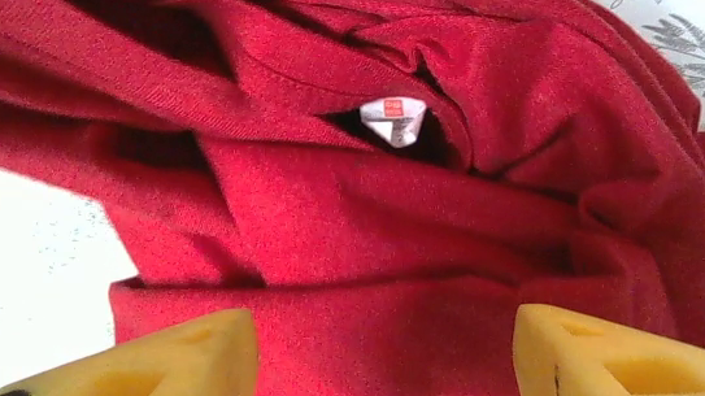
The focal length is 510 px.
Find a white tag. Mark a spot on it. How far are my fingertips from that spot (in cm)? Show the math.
Where the fingertips would meet: at (385, 330), depth: about 9.3 cm
White tag: at (392, 120), depth: about 17.6 cm
Ahead = object depth - fingertip depth = 17.6 - 9.3 = 8.3 cm
Right of the fingertips: about 0.4 cm
Down from the fingertips: about -4.2 cm
Straight-line distance = sqrt(ahead^2 + right^2 + down^2) = sqrt(8.3^2 + 0.4^2 + (-4.2)^2) = 9.3 cm
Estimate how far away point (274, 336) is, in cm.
15.3
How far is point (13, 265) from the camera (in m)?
0.32
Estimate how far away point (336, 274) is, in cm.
15.3
